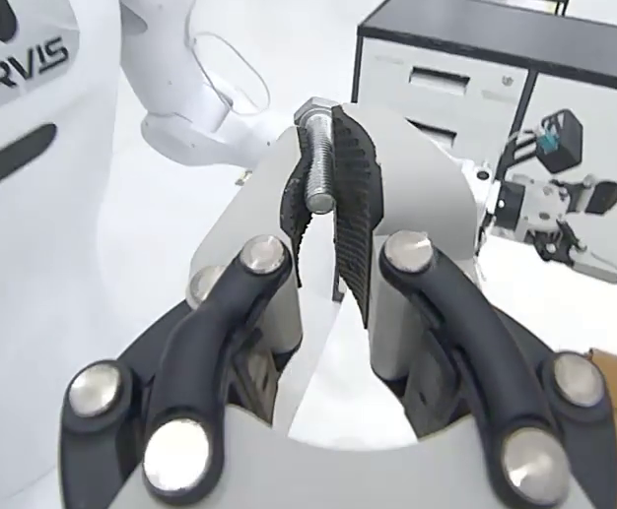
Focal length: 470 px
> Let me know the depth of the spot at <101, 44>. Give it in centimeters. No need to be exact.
26 cm
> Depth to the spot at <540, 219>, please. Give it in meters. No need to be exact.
0.49 m
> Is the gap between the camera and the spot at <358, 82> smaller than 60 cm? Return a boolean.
False
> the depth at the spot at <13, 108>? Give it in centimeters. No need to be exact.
22 cm
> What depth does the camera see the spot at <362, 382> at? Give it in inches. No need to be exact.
24 in
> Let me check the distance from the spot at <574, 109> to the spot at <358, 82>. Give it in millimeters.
432 mm
